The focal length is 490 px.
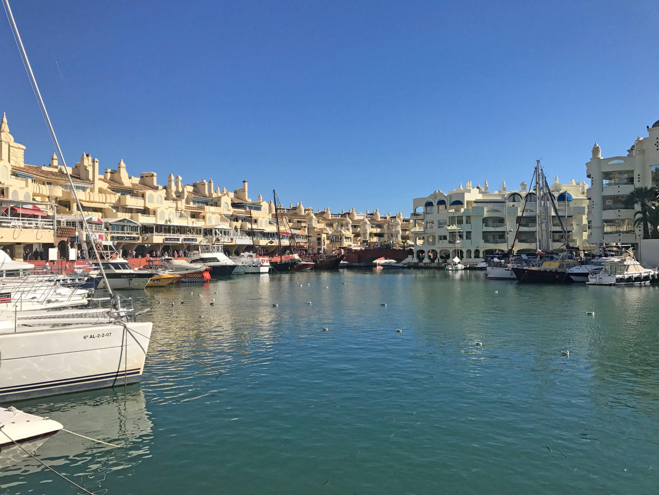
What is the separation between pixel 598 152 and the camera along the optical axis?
67.6m

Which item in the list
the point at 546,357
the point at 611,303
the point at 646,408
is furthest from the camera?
the point at 611,303

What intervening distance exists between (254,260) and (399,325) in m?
51.0

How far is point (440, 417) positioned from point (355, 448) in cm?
276

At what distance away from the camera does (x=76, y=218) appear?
170ft

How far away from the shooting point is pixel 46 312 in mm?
16938

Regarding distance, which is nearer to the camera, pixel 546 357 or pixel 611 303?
pixel 546 357

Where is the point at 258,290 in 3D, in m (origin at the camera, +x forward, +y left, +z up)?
(46.28, 6.73, -4.07)

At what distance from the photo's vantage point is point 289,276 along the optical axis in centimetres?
6781

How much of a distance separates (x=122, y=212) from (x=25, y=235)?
84.4ft

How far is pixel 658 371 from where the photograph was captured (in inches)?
633

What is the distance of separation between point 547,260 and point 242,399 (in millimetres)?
54917

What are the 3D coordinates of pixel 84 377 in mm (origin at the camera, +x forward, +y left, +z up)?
(12445, 6254, -3301)

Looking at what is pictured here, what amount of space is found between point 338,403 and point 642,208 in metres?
60.2

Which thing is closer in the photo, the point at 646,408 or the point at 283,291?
the point at 646,408

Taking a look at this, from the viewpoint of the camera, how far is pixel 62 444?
10.1 m

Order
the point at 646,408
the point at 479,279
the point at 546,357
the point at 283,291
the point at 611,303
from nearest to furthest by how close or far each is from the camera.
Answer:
the point at 646,408, the point at 546,357, the point at 611,303, the point at 283,291, the point at 479,279

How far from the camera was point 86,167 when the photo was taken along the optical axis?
69125 millimetres

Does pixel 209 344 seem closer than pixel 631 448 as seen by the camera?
No

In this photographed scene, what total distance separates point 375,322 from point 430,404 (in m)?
13.9

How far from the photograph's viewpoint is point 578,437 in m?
10.7

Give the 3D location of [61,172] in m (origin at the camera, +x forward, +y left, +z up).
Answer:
(66.62, 36.55, 10.17)

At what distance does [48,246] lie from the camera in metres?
51.7
